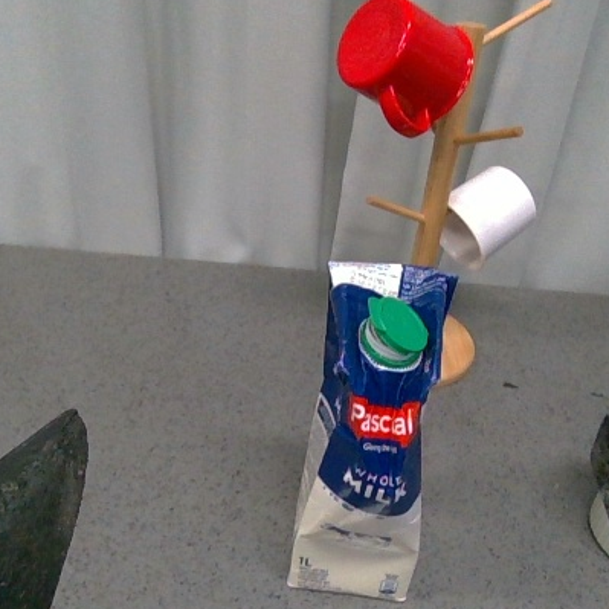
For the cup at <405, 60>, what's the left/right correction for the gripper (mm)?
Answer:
Right by 72 mm
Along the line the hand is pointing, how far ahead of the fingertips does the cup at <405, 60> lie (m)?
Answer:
0.347 m
